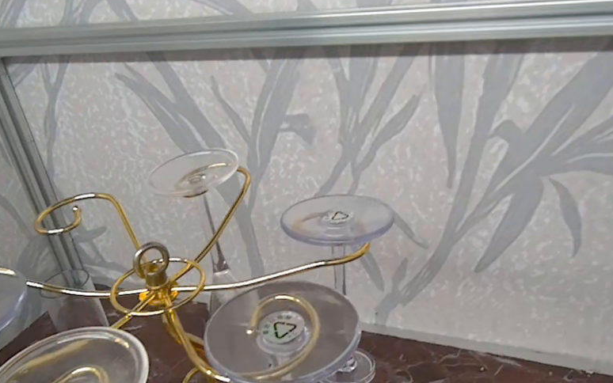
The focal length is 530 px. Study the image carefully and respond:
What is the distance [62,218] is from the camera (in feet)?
3.15

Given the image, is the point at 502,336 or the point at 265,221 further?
the point at 265,221

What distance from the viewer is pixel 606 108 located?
56.6cm

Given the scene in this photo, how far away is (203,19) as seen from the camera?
2.264 feet

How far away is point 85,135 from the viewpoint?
2.841 feet

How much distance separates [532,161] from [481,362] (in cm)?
24.5

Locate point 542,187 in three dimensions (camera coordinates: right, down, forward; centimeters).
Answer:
(27.2, 0.0, 62.2)

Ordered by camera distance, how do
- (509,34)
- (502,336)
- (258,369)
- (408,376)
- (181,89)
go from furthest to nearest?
1. (181,89)
2. (502,336)
3. (408,376)
4. (509,34)
5. (258,369)

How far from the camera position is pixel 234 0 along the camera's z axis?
2.238ft

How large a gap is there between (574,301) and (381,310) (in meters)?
0.26

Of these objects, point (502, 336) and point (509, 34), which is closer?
point (509, 34)

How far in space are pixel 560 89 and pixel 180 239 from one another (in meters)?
0.59

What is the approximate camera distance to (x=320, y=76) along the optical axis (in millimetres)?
677

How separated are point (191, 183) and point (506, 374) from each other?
0.47 meters

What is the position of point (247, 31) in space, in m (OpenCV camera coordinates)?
(-0.068, -0.165, 0.646)

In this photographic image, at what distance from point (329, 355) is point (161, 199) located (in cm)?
69.0

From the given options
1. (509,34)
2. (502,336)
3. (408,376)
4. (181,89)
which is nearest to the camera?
(509,34)

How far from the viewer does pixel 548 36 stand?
0.52 meters

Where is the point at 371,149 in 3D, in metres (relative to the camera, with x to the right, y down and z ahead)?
(0.081, -0.044, 0.689)

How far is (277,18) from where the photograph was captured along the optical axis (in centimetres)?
62.5

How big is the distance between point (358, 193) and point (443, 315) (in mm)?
203

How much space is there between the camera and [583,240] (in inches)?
24.60
